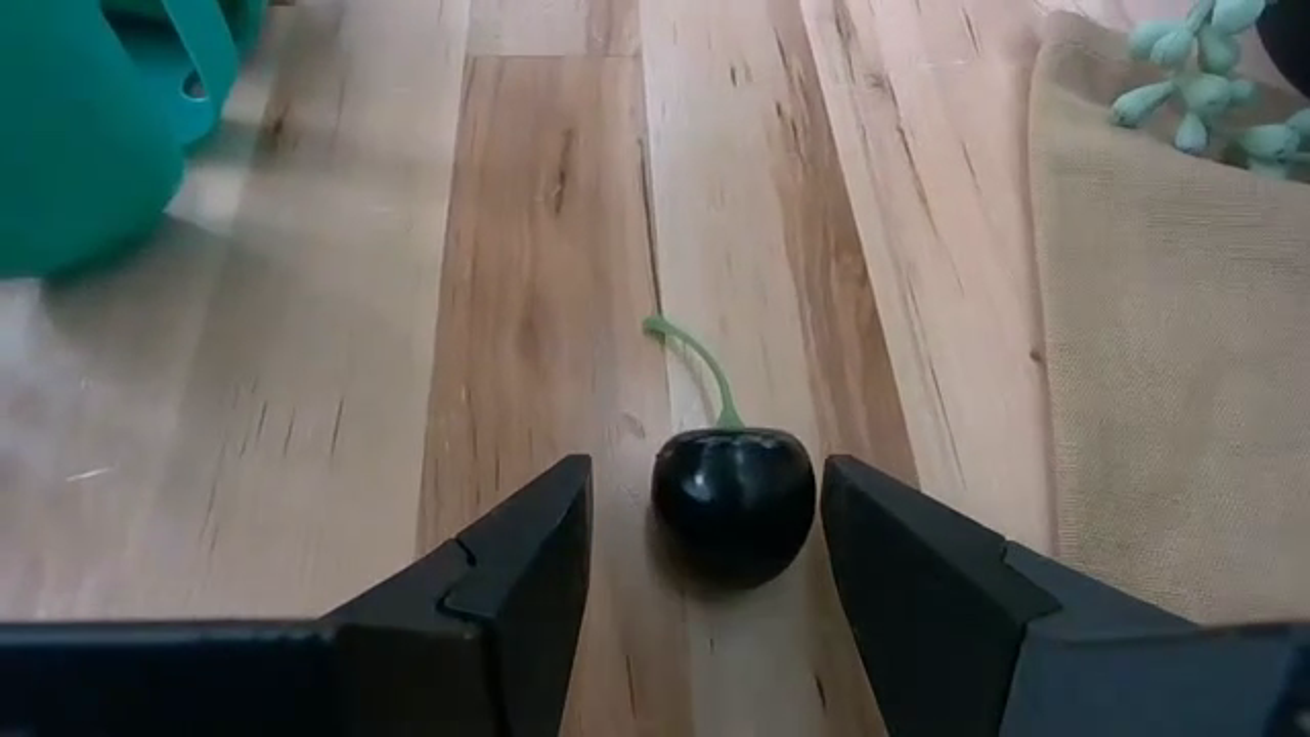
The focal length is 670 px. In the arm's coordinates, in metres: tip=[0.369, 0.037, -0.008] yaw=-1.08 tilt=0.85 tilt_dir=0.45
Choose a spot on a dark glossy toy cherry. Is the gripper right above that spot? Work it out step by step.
Dark glossy toy cherry: at (731, 502)
Going straight down, the gripper lands at: (720, 490)
Error right in the picture ≈ 0.001 m
Error up in the picture ≈ -0.005 m
Picture right, in the arm's axes = (cos(yaw), sin(yaw)) = (cos(-1.08), sin(-1.08)) = (0.471, -0.882)
Picture up, in the arm's axes = (-sin(yaw), cos(yaw)) = (0.882, 0.471)
Move = error right * picture right + error up * picture up = 0.001 * (0.471, -0.882) + (-0.005) * (0.882, 0.471) = (-0.004, -0.003) m
New position = tip + move = (0.369, 0.037) + (-0.004, -0.003) = (0.365, 0.034) m
Distance to move = sqrt((-0.004)^2 + (-0.003)^2) = 0.005 m
Lined up (within 0.02 m)? 0.005 < 0.02, so yes
